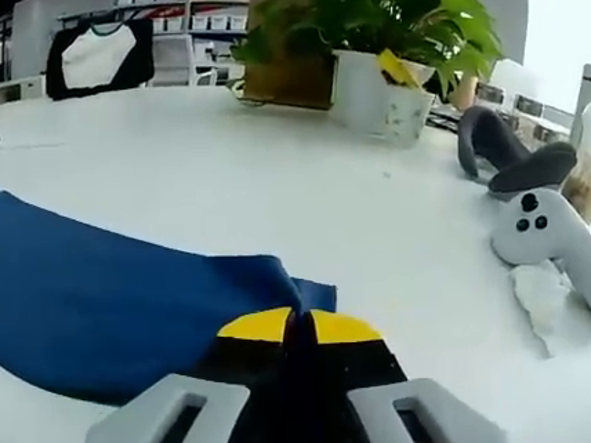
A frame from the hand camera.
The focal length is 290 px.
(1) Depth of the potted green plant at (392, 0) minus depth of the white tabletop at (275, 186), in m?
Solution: 0.053m
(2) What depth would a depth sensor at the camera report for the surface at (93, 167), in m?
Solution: 0.242m
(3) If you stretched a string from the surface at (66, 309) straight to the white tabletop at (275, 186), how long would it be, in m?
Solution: 0.186m
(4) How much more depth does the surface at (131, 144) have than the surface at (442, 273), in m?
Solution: 0.147m
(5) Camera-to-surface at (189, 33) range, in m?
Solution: 3.780m
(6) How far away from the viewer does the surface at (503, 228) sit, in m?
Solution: 0.181m
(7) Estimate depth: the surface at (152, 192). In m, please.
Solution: 0.215m
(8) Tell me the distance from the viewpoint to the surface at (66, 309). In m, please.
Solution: 0.103m
